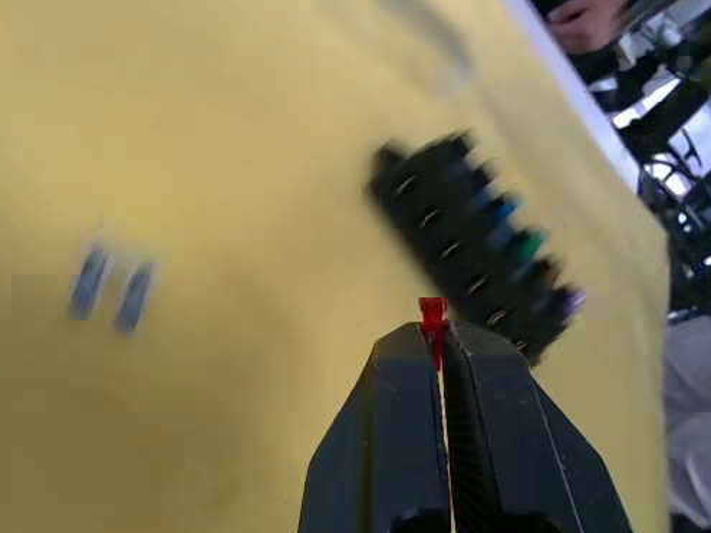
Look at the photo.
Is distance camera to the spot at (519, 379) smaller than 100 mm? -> Yes
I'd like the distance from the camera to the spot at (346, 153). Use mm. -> 232 mm
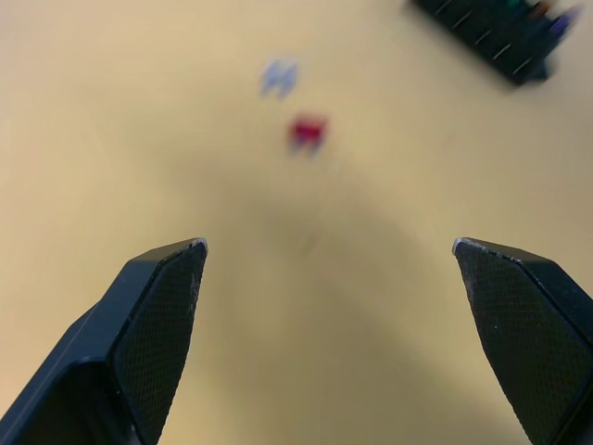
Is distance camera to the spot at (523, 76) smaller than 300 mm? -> Yes
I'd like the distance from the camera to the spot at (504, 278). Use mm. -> 80 mm
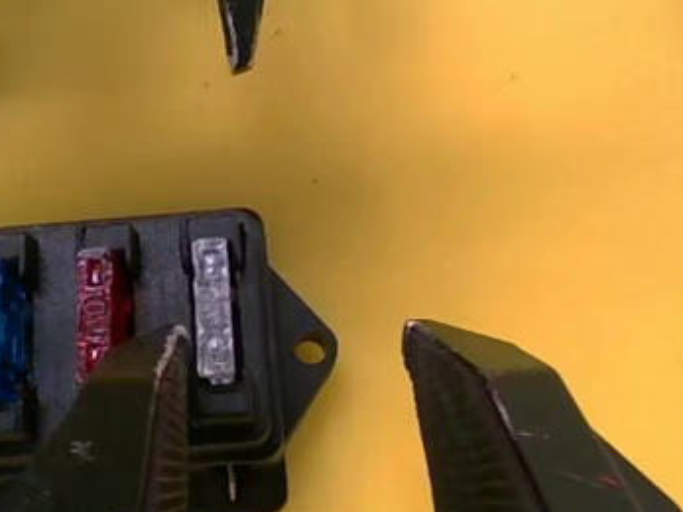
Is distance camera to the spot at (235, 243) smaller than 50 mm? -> No
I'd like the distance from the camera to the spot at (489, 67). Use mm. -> 166 mm
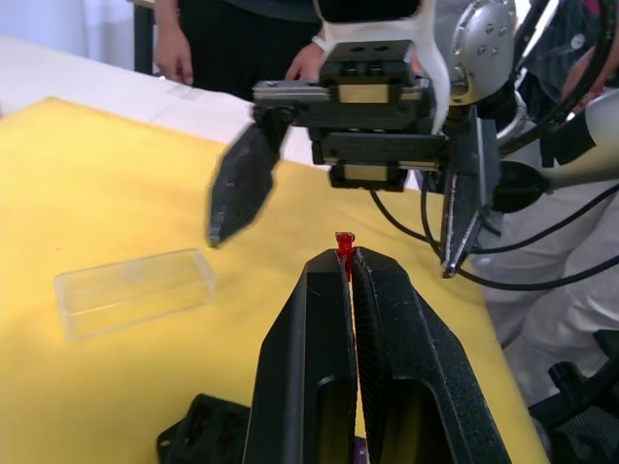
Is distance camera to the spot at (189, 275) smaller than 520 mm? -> Yes
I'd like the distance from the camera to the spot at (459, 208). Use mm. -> 126 mm
